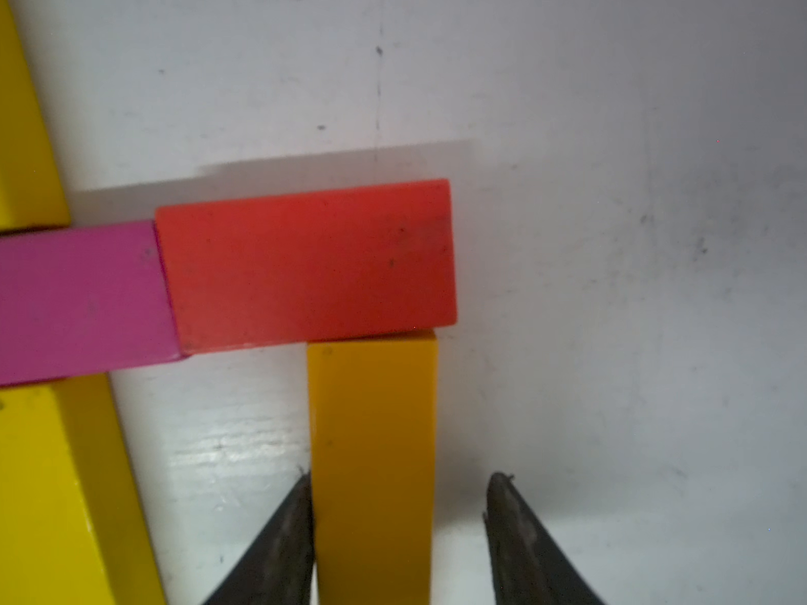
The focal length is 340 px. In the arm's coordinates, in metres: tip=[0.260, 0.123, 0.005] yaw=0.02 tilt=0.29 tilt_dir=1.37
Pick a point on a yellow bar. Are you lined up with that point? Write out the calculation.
Yellow bar: pixel (372, 380)
Where the gripper would land: (411, 496)
Error right in the image: about -0.011 m
Error up in the image: about 0.038 m
Image right, in the arm's axes = (cos(yaw), sin(yaw)) = (cos(0.02), sin(0.02)) = (1.000, 0.020)
Image up, in the arm's axes = (-sin(yaw), cos(yaw)) = (-0.020, 1.000)
Move = error right * image right + error up * image up = -0.011 * (1.000, 0.020) + 0.038 * (-0.020, 1.000) = (-0.012, 0.038) m
New position = tip + move = (0.260, 0.123) + (-0.012, 0.038) = (0.248, 0.161) m
Distance to move = sqrt((-0.012)^2 + 0.038^2) = 0.040 m
Lined up (within 0.02 m)? 0.040 >= 0.02, so no
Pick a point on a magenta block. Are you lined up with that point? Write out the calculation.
Magenta block: pixel (44, 305)
Where the gripper would land: (411, 496)
Error right in the image: about -0.075 m
Error up in the image: about 0.054 m
Image right, in the arm's axes = (cos(yaw), sin(yaw)) = (cos(0.02), sin(0.02)) = (1.000, 0.020)
Image up, in the arm's axes = (-sin(yaw), cos(yaw)) = (-0.020, 1.000)
Move = error right * image right + error up * image up = -0.075 * (1.000, 0.020) + 0.054 * (-0.020, 1.000) = (-0.076, 0.052) m
New position = tip + move = (0.260, 0.123) + (-0.076, 0.052) = (0.184, 0.175) m
Distance to move = sqrt((-0.076)^2 + 0.052^2) = 0.092 m
Lined up (within 0.02 m)? 0.092 >= 0.02, so no
